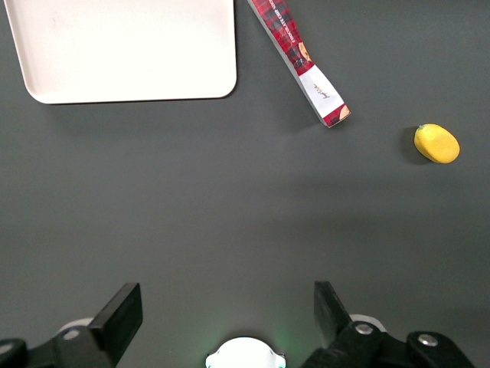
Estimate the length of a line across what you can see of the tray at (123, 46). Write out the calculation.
Actual size ≈ 38.5 cm
Edge pixels: (17, 52), (235, 52)
Size in pixels = 235 - 17 = 218 px
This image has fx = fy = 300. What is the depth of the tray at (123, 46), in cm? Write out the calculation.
Depth = focal length · actual size / size in pixels = 300 · 38.5 / 218 = 53.0 cm
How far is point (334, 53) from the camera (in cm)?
50.8
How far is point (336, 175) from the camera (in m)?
0.567
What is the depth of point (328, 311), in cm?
12.0
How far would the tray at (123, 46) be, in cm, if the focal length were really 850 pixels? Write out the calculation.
Depth = focal length · actual size / size in pixels = 850 · 38.5 / 218 = 150.1 cm
